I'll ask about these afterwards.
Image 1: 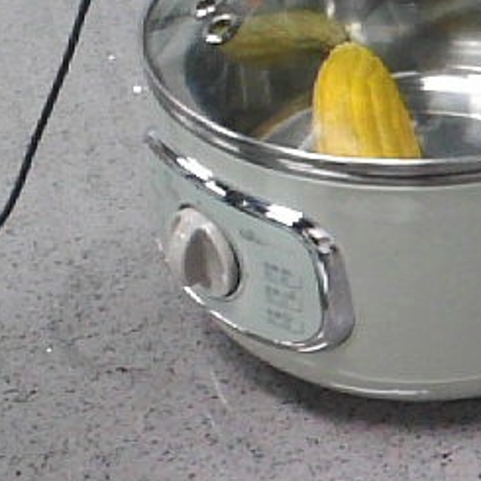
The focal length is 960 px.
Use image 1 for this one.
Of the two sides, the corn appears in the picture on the right.
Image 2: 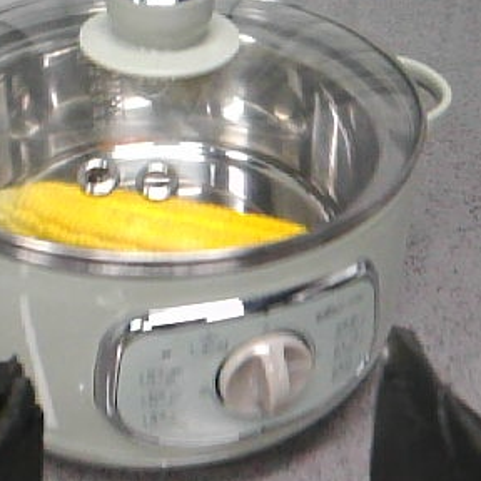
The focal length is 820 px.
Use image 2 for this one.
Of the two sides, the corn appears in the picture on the left.
